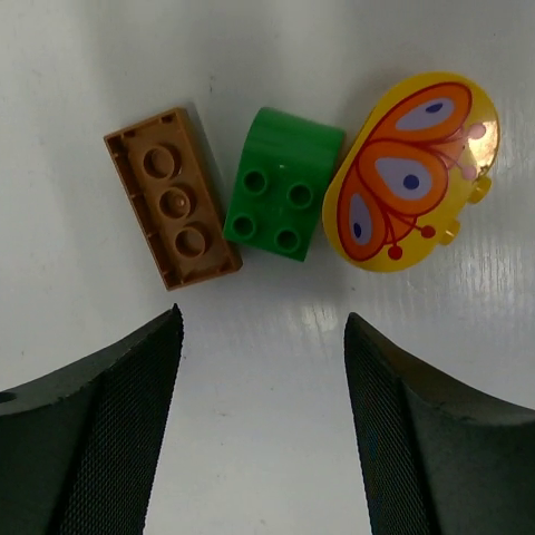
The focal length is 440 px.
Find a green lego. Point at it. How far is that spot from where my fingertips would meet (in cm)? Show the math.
Where the fingertips would meet: at (260, 322), depth: about 14.9 cm
Green lego: at (288, 161), depth: about 14.7 cm
Forward = object depth - fingertip depth = 14.7 - 14.9 = -0.2 cm
Right of the fingertips: about 0.9 cm
Down from the fingertips: about -5.4 cm
Straight-line distance = sqrt(forward^2 + right^2 + down^2) = sqrt((-0.2)^2 + 0.9^2 + (-5.4)^2) = 5.5 cm
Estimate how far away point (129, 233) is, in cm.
18.2
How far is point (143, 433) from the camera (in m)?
0.11
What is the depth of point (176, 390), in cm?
20.4
